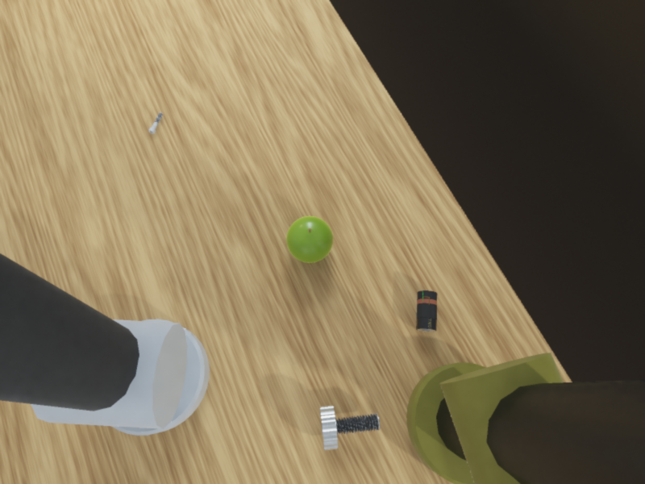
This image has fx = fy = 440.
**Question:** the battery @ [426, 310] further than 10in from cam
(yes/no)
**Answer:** yes

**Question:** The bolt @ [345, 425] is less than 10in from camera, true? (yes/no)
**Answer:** no

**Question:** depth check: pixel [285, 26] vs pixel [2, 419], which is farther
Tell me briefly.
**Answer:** Measured from the camera, the farther of pixel [285, 26] and pixel [2, 419] is pixel [285, 26].

